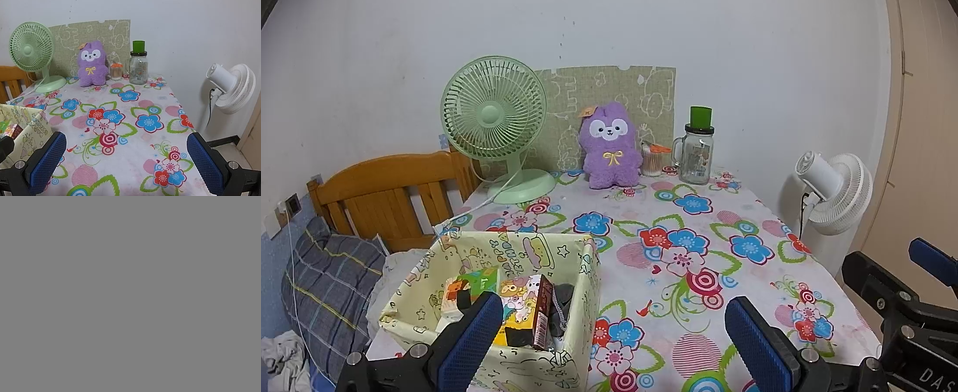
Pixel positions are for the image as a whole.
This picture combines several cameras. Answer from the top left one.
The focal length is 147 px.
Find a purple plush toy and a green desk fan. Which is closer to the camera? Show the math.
Purple plush toy: pixel (93, 64), depth: about 63.0 cm
Green desk fan: pixel (32, 50), depth: about 47.9 cm
Compare the depths: 47.9 < 63.0
Answer: green desk fan
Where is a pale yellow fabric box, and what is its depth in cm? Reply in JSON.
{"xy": [32, 138], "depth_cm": 25.3}
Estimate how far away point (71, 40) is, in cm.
69.1
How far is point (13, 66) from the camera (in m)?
0.69
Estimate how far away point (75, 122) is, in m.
0.42
